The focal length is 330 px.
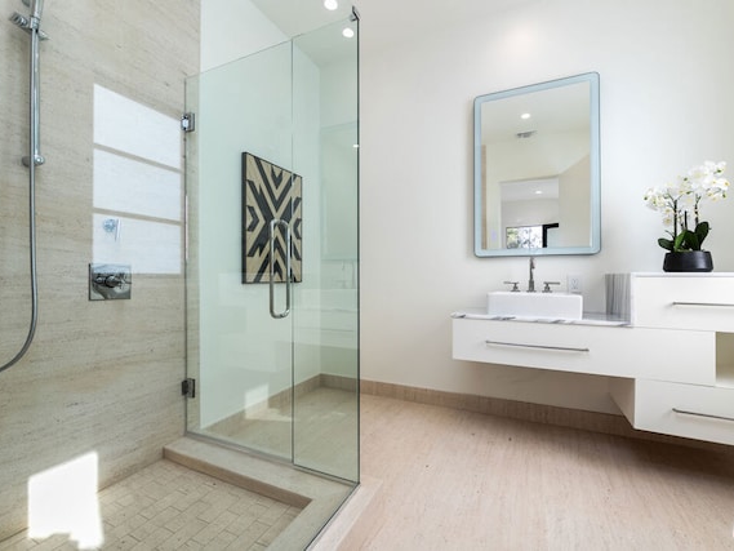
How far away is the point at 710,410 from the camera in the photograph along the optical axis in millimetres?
1333

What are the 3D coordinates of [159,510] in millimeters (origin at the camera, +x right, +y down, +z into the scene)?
(-779, 887, 1292)

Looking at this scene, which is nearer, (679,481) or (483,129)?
(679,481)

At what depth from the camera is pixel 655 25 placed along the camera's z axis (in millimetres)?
1820

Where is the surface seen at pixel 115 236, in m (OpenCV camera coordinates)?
(-1.05, -0.16, 1.45)

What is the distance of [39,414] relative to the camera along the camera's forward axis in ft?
4.06

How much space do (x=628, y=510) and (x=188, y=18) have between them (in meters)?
3.07

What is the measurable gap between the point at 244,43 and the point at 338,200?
1.37 metres

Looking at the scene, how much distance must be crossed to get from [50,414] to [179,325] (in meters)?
0.59

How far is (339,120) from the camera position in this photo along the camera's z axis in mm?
1616

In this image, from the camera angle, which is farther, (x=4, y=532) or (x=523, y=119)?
(x=523, y=119)

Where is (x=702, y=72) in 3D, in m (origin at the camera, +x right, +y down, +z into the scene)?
(1.85, -1.11, 1.72)

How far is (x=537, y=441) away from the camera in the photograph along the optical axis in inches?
72.2

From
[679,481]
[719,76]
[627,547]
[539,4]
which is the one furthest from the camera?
[539,4]

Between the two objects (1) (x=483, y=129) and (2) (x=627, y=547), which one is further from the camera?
(1) (x=483, y=129)

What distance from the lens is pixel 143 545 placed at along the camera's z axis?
1.14 m

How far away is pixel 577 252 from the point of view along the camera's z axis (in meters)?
1.96

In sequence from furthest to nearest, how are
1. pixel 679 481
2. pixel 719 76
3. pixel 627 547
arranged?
pixel 719 76 → pixel 679 481 → pixel 627 547

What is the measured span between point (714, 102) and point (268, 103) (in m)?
2.41

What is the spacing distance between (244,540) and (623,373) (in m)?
1.71

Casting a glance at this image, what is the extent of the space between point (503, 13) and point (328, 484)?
294 cm

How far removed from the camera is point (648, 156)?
1.83m

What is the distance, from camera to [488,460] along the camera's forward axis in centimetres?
167
